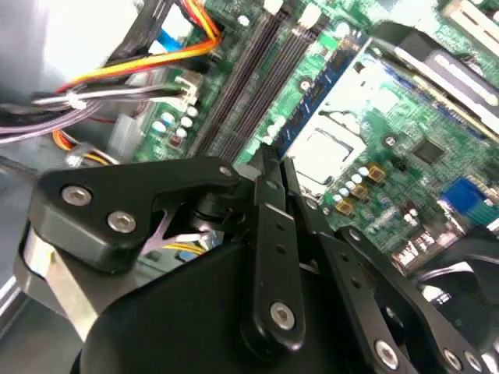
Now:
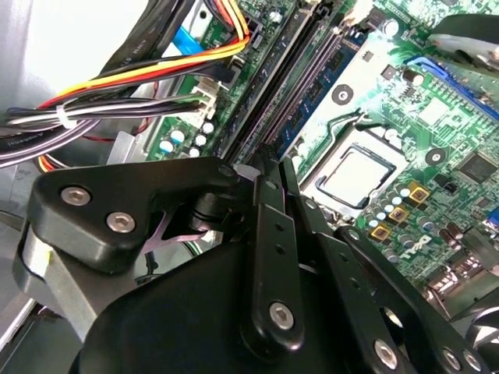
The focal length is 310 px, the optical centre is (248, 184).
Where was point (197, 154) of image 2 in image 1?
[184, 135]
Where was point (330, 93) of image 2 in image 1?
[293, 83]
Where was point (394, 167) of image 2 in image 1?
[352, 149]
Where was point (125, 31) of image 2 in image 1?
[126, 29]
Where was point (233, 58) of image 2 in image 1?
[212, 54]
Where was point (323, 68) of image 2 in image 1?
[288, 63]
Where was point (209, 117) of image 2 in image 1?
[192, 102]
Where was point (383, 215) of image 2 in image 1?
[345, 190]
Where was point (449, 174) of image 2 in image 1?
[402, 156]
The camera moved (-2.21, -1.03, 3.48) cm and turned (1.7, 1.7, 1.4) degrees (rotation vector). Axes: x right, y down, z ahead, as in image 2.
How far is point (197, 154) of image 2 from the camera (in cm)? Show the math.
Same point in image 1: (184, 135)
Lens distortion: small
Corrected for the turn = (184, 135) rotated by (-1.7, -1.7, -1.4) degrees = (174, 146)
Parallax in x = 174 - 197 = -23 px
Pixels from centre = 174 - 248 = -74 px
Depth = (focal length * move right - pixels from centre * move ahead) / parallax = (310 * (-2.21) - (-74) * 3.48) / (-23) = (-685.1 - (-257.52)) / (-23) = -427.58 / (-23) = 18.6 cm
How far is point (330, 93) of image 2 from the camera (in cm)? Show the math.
Same point in image 1: (293, 83)
Lens distortion: small
Corrected for the turn = (293, 83) rotated by (-1.7, -1.7, -1.4) degrees = (281, 92)
Parallax in x = 281 - 330 = -49 px
Pixels from centre = 281 - 248 = 33 px
Depth = (focal length * move right - pixels from centre * move ahead) / parallax = (310 * (-2.21) - 33 * 3.48) / (-49) = (-685.1 - 114.84) / (-49) = -799.94 / (-49) = 16.3 cm
